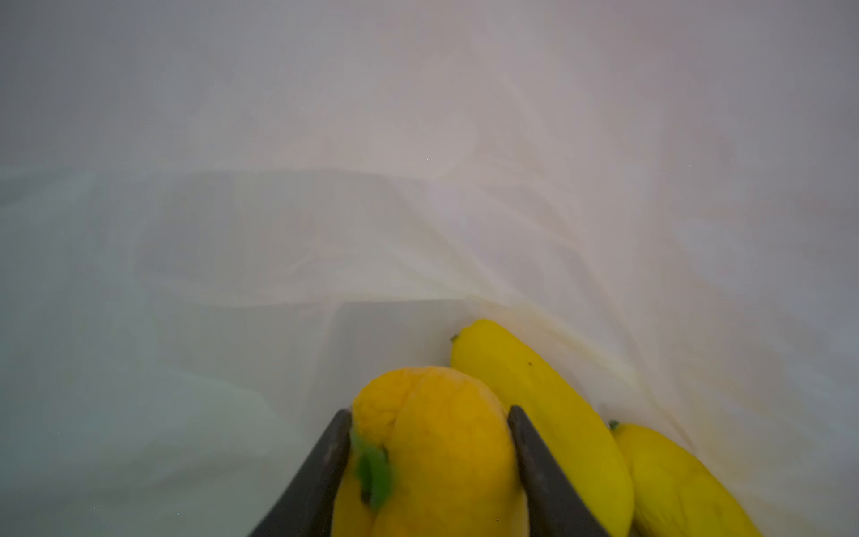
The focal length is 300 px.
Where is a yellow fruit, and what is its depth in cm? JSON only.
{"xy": [427, 415], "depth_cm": 7.8}
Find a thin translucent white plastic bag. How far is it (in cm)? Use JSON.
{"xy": [293, 185], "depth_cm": 25.8}
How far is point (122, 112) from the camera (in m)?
0.26
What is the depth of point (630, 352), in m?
0.24
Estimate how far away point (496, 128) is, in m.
0.37
